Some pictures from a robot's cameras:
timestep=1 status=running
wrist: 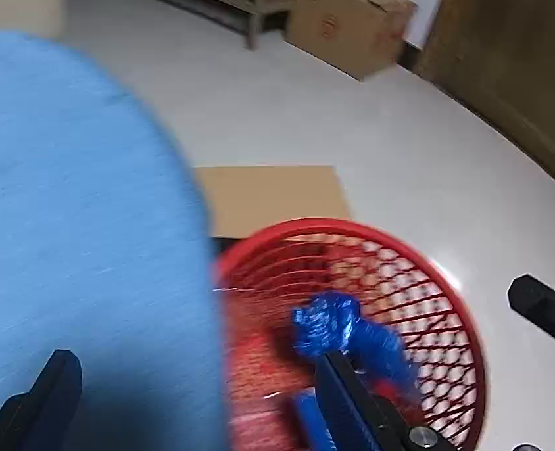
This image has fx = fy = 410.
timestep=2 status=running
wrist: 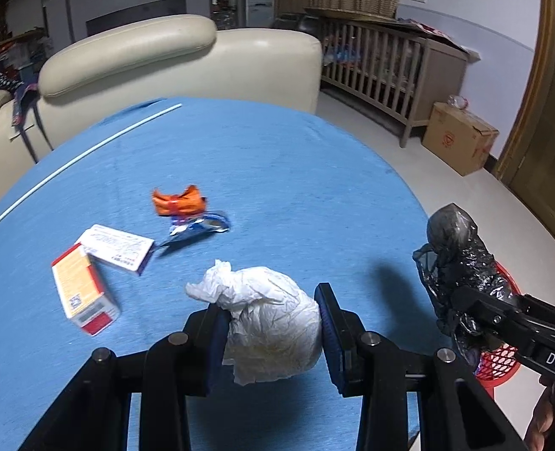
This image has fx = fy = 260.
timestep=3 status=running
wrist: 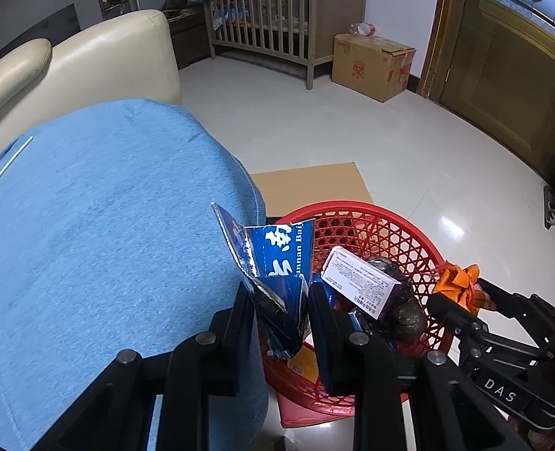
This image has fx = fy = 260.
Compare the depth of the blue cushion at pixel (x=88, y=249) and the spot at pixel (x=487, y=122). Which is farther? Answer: the spot at pixel (x=487, y=122)
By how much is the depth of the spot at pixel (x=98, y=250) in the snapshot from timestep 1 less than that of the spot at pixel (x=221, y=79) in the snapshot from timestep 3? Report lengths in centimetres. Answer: 158.1 centimetres
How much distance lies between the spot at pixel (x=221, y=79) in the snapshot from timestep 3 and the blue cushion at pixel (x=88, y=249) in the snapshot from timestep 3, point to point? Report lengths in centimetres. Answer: 197.1 centimetres
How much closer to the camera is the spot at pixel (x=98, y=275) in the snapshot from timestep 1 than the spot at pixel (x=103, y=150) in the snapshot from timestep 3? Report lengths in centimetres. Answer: 12.6 centimetres
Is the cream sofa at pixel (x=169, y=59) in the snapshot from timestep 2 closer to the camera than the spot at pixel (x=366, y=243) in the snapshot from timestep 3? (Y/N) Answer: N
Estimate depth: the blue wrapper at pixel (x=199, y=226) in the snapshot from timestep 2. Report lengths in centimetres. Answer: 27.9 centimetres
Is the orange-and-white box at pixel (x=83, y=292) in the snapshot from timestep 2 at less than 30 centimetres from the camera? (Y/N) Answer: Y
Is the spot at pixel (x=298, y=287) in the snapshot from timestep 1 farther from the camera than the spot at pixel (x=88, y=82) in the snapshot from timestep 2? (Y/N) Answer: N
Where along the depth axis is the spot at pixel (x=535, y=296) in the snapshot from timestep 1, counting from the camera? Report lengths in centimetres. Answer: 16.3 centimetres
